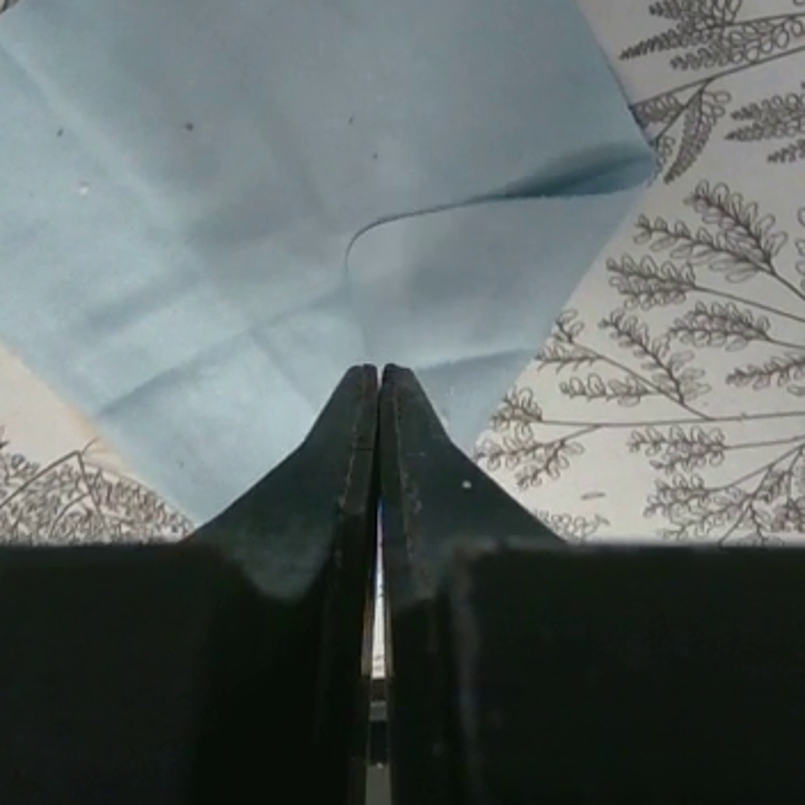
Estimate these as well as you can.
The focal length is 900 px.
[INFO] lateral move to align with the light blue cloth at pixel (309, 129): 0.011 metres left
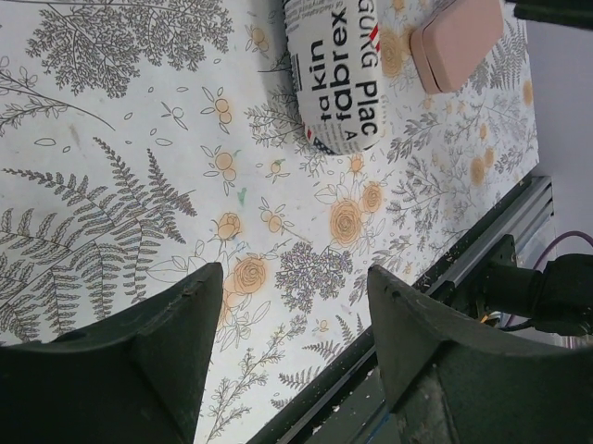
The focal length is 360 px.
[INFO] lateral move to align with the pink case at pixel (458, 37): 0.167 metres right
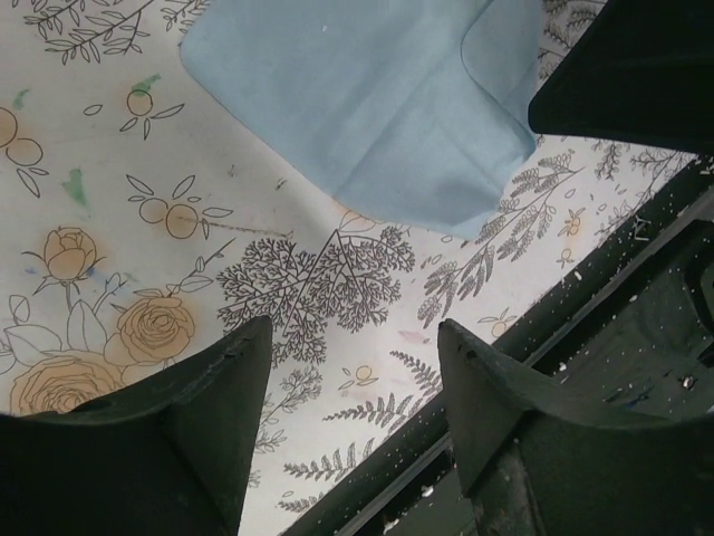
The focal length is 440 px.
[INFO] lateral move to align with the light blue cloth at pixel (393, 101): 0.015 metres right
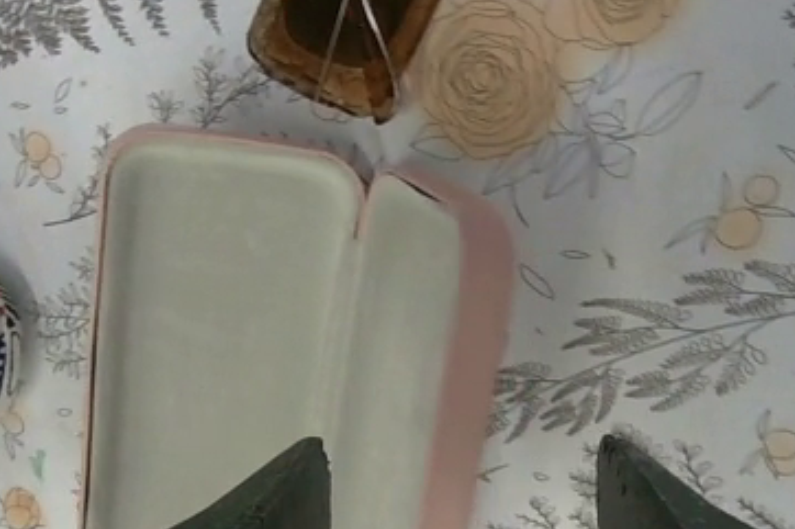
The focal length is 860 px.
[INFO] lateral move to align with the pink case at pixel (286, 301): 0.053 metres left
